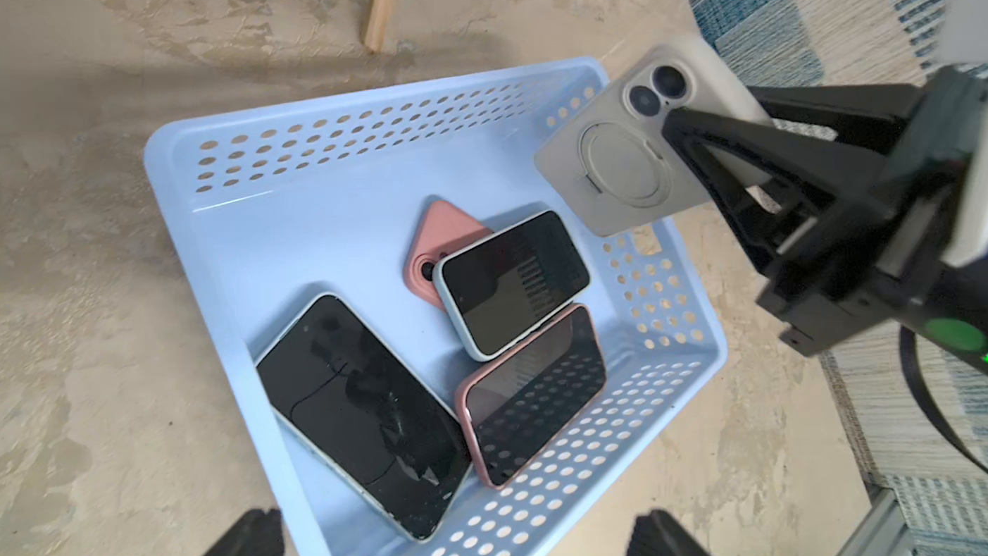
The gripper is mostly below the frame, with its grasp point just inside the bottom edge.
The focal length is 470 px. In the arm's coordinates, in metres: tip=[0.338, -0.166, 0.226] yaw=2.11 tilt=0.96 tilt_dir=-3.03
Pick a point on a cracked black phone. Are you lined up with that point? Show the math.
Cracked black phone: at (364, 411)
Spot straight below the gripper: (313, 499)
Gap right in the picture ≈ 0.045 m
Gap up in the picture ≈ 0.041 m
Picture right, in the arm's axes = (cos(yaw), sin(yaw)) = (cos(2.11), sin(2.11)) = (-0.513, 0.858)
Picture up, in the arm's axes = (-sin(yaw), cos(yaw)) = (-0.858, -0.513)
Move = gap right × picture right + gap up × picture up = 0.045 × (-0.513, 0.858) + 0.041 × (-0.858, -0.513) = (-0.058, 0.018) m
New position = tip + move = (0.338, -0.166) + (-0.058, 0.018) = (0.280, -0.148) m
Length of the move = √((-0.058)² + 0.018²) = 0.061 m
Lined up (within 0.02 m)? 0.061 ≥ 0.02, so no
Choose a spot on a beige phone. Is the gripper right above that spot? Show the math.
Beige phone: at (626, 161)
Spot straight below the gripper: (313, 499)
Gap right in the picture ≈ 0.138 m
Gap up in the picture ≈ 0.159 m
Picture right, in the arm's axes = (cos(yaw), sin(yaw)) = (cos(2.11), sin(2.11)) = (-0.513, 0.858)
Picture up, in the arm's axes = (-sin(yaw), cos(yaw)) = (-0.858, -0.513)
Move = gap right × picture right + gap up × picture up = 0.138 × (-0.513, 0.858) + 0.159 × (-0.858, -0.513) = (-0.207, 0.037) m
New position = tip + move = (0.338, -0.166) + (-0.207, 0.037) = (0.131, -0.129) m
Length of the move = √((-0.207)² + 0.037²) = 0.210 m
Lined up (within 0.02 m)? 0.210 ≥ 0.02, so no
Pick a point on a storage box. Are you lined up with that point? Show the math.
Storage box: at (364, 117)
Spot straight below the gripper: (313, 499)
Gap right in the picture ≈ 0.012 m
Gap up in the picture ≈ 0.190 m
Picture right, in the arm's axes = (cos(yaw), sin(yaw)) = (cos(2.11), sin(2.11)) = (-0.513, 0.858)
Picture up, in the arm's axes = (-sin(yaw), cos(yaw)) = (-0.858, -0.513)
Move = gap right × picture right + gap up × picture up = 0.012 × (-0.513, 0.858) + 0.190 × (-0.858, -0.513) = (-0.169, -0.087) m
New position = tip + move = (0.338, -0.166) + (-0.169, -0.087) = (0.169, -0.253) m
Length of the move = √((-0.169)² + (-0.087)²) = 0.190 m
Lined up (within 0.02 m)? 0.190 ≥ 0.02, so no
